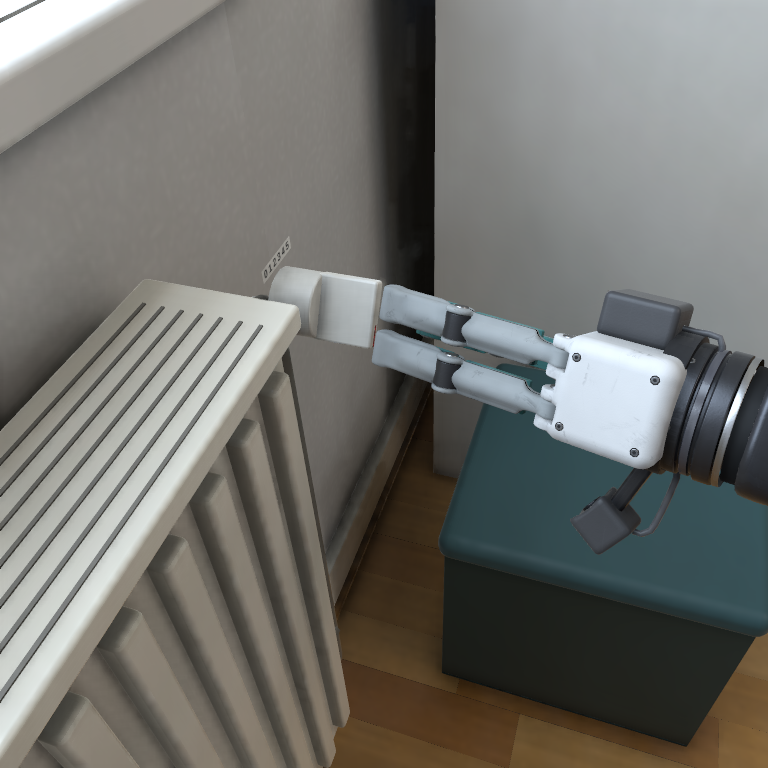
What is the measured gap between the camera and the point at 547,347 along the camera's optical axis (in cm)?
35.2

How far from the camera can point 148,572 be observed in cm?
32.3

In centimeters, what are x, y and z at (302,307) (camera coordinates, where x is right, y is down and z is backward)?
(-4.9, -4.6, -44.3)

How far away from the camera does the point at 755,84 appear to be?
0.660 metres

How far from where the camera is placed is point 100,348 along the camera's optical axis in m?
0.374

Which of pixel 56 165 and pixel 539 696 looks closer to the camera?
pixel 56 165

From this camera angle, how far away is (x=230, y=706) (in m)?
0.416

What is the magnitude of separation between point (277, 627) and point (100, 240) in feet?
0.902

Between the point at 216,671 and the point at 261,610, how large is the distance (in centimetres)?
5.1

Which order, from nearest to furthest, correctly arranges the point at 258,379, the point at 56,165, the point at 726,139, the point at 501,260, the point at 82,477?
the point at 82,477
the point at 258,379
the point at 56,165
the point at 726,139
the point at 501,260

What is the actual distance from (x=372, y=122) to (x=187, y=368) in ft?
1.840

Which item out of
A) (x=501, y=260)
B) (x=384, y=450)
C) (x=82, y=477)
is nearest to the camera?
(x=82, y=477)

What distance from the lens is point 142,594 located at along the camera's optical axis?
0.323 m

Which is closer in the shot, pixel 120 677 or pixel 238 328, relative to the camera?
pixel 120 677

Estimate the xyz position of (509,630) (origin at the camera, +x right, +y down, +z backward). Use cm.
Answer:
(14.0, 27.4, -82.0)

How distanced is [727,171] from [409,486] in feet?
2.141

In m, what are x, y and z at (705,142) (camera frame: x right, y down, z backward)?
(0.309, -0.232, -0.708)

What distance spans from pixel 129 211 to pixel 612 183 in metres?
0.513

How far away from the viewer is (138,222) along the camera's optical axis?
1.515 ft

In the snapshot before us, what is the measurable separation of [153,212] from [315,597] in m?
0.290

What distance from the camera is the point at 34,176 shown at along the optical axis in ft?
1.225

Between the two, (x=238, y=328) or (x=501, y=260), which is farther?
(x=501, y=260)

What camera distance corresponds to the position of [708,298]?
81.8cm
